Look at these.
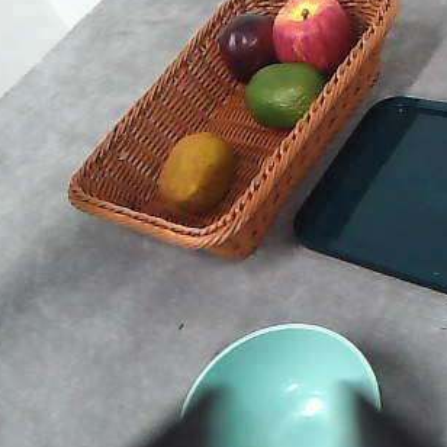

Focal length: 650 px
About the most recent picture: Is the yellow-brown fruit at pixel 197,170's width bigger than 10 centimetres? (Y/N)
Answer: N.
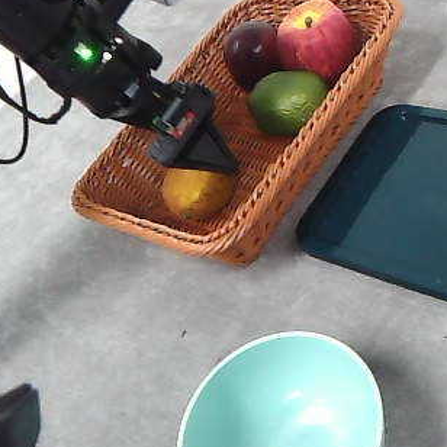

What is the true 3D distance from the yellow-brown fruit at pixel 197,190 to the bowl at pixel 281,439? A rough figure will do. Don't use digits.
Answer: Twenty-two centimetres.
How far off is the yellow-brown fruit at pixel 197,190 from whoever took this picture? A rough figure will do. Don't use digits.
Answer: Fifty-three centimetres.
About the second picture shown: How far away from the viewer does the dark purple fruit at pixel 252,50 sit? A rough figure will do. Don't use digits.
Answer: Fifty-nine centimetres.
